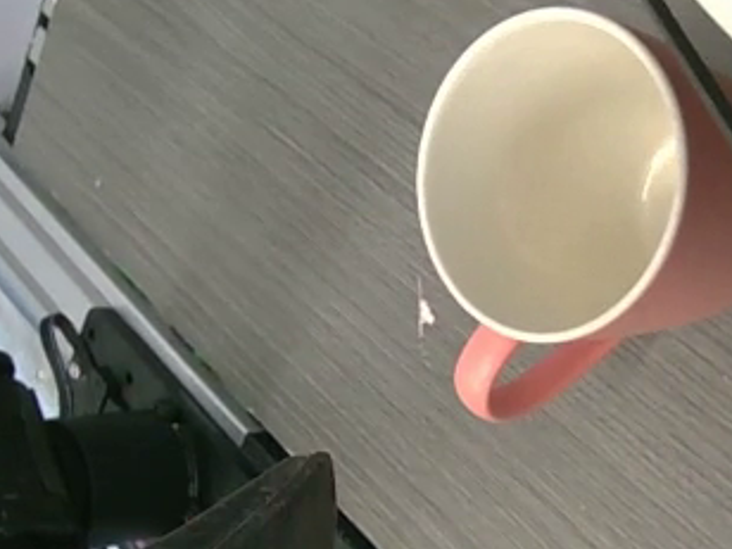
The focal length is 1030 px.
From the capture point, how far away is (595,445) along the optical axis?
360 millimetres

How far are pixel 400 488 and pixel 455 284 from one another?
17.8 cm

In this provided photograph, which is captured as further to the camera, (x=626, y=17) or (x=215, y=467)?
(x=215, y=467)

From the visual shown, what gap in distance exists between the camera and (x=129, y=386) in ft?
1.800

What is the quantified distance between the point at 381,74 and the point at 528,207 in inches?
6.40

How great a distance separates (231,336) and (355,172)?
0.111 metres

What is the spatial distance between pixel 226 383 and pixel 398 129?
15.9 cm

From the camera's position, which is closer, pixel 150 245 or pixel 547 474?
pixel 547 474

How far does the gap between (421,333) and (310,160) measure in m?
0.100

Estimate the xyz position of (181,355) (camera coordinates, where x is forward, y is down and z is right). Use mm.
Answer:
(534, 41, -89)

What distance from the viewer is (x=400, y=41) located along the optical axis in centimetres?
43.1

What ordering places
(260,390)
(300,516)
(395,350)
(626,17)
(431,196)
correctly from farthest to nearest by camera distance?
(260,390) → (395,350) → (626,17) → (431,196) → (300,516)

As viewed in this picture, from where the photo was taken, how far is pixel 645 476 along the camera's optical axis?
0.345 metres

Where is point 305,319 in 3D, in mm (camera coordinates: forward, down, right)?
(471, 21, -25)

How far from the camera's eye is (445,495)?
0.410m

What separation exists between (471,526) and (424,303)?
0.301 feet

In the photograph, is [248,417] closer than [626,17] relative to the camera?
No

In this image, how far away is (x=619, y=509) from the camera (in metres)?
0.352

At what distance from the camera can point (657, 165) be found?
317 millimetres

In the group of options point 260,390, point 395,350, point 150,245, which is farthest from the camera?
point 150,245

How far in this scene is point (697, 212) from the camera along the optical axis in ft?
0.765

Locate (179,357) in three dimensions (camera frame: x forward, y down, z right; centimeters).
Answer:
(53.3, 4.2, -9.0)

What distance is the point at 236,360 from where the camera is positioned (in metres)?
0.506
